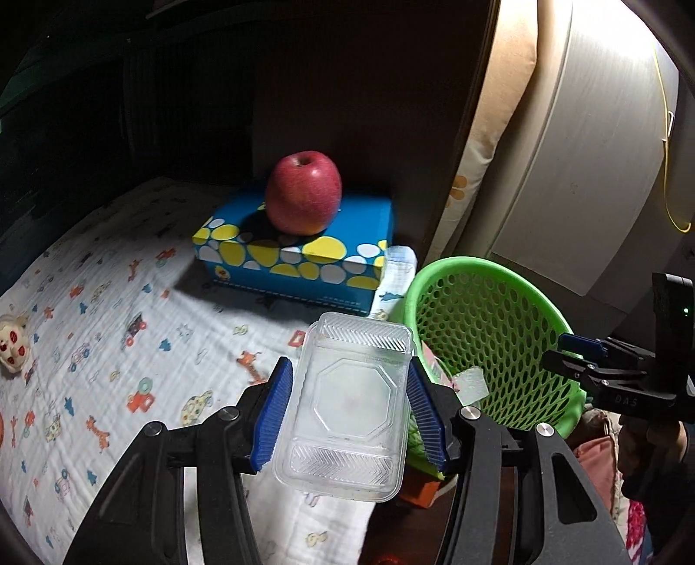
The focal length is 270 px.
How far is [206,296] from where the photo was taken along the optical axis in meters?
0.32

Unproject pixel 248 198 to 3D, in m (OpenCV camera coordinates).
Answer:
(-0.135, -0.133, 0.333)

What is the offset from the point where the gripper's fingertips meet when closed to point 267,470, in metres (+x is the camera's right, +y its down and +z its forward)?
(-0.069, 0.119, 0.061)

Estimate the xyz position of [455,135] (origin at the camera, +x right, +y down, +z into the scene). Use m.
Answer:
(0.138, -0.203, 0.275)

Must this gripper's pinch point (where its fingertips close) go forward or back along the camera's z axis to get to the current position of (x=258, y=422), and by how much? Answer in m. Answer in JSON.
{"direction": "back", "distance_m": 0.059}

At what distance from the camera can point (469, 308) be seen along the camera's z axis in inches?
15.56

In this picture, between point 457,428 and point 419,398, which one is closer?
point 457,428

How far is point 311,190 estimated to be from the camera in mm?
235

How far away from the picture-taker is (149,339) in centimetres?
26.2

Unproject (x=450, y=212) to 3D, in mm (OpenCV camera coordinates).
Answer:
(275, -221, 652)

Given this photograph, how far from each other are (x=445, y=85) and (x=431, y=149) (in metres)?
0.09

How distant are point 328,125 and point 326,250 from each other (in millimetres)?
191

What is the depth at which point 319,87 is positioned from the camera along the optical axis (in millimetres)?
273

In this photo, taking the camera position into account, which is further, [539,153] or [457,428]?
[539,153]

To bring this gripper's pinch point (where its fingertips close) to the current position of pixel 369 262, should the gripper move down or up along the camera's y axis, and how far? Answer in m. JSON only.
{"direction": "up", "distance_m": 0.067}

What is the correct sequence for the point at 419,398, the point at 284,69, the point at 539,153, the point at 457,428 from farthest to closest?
the point at 539,153 > the point at 284,69 > the point at 419,398 > the point at 457,428

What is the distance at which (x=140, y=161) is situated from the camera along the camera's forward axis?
0.51 metres

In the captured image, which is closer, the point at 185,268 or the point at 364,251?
the point at 364,251

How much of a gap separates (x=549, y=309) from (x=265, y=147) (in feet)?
1.62

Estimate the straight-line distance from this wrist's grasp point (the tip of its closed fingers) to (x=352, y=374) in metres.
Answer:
0.01

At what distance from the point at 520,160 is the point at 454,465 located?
66.3 cm

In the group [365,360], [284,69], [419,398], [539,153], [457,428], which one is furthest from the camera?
[539,153]

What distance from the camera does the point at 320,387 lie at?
0.13 metres

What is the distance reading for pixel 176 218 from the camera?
43.7 centimetres

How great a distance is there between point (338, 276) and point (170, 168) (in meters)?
0.66

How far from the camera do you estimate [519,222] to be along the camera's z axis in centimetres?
52.5

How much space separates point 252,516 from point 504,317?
42.5 centimetres
